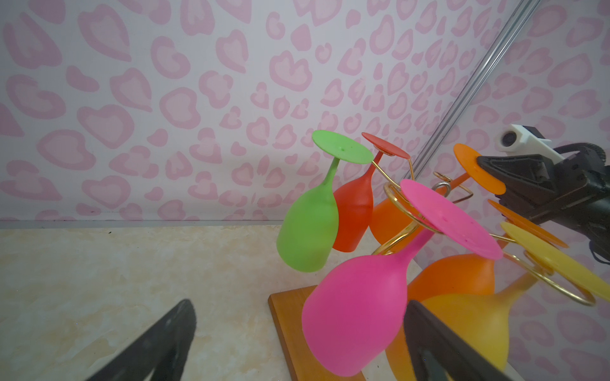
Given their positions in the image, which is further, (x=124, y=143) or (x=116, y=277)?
(x=124, y=143)

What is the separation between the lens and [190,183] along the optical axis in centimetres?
49.0

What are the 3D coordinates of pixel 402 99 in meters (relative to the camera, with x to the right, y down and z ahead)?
(0.309, -0.250, 0.626)

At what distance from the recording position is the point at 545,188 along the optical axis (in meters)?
0.248

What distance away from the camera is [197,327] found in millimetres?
347

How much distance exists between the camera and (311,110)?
52.2 cm

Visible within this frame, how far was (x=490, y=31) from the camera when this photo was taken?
2.026ft

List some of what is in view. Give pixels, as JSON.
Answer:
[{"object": "pink glass", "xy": [356, 317]}]

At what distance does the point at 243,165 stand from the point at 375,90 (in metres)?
0.394

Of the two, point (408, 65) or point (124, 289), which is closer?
point (124, 289)

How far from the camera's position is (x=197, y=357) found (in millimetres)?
318

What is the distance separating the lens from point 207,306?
37.8 cm

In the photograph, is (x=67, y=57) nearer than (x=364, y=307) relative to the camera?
No

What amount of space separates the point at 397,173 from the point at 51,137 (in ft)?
2.983

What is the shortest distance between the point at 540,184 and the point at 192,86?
53.0 centimetres

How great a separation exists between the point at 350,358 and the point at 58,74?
0.515 meters

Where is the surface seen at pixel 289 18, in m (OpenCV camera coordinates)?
(-0.014, -0.304, 0.402)

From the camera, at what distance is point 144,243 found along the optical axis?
0.426 meters
